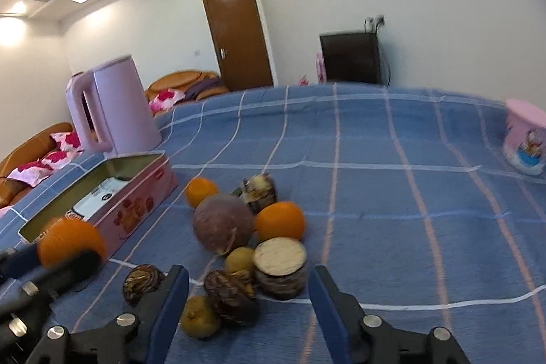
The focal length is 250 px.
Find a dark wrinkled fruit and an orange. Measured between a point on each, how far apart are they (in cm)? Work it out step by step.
Dark wrinkled fruit: at (231, 293), depth ≈ 13.7 cm
Orange: at (281, 219), depth ≈ 18.9 cm
Offset in the image plane ≈ 5.2 cm
Depth offset = 18.9 − 13.7 = 5.2 cm
Straight-line distance = √(offset in the image plane² + depth offset²) = √(5.2² + 5.2²) = 7.4 cm
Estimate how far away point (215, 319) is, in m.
0.141
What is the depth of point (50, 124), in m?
2.711
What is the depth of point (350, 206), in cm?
22.2
